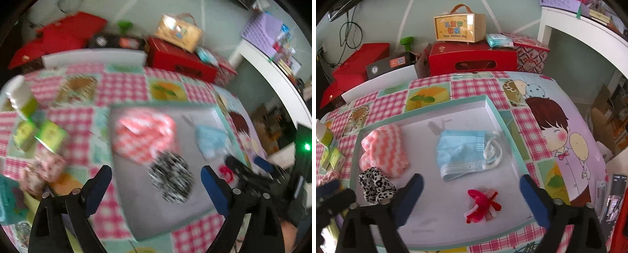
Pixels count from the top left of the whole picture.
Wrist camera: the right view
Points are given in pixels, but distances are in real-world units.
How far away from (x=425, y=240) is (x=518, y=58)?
0.650 meters

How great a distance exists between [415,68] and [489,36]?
1.071 ft

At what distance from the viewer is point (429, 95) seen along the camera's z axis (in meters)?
0.296

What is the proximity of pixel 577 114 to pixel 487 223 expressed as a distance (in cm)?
33.2

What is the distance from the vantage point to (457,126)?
23.4cm

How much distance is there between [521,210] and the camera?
0.142 meters

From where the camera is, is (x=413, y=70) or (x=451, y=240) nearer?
(x=451, y=240)

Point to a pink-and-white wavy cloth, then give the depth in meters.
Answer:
(384, 149), 0.151 meters

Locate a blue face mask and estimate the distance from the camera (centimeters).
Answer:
(462, 150), 17.5 centimeters

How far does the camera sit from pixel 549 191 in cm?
15.4

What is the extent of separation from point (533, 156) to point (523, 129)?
59mm

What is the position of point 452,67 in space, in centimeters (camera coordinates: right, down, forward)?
(-6.6, -21.2, 41.8)

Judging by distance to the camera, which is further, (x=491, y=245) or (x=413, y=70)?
(x=413, y=70)

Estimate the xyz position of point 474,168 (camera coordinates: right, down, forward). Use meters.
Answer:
(0.003, 0.058, 0.171)

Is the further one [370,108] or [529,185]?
[370,108]

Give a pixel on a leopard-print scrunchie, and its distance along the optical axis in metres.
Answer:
(374, 184), 0.122 metres

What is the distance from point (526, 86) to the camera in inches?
12.49

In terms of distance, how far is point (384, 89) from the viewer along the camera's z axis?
0.334 m

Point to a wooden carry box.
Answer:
(460,27)

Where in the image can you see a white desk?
[593,36]

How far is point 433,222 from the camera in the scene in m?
0.133

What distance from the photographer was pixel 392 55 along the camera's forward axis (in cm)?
53.4
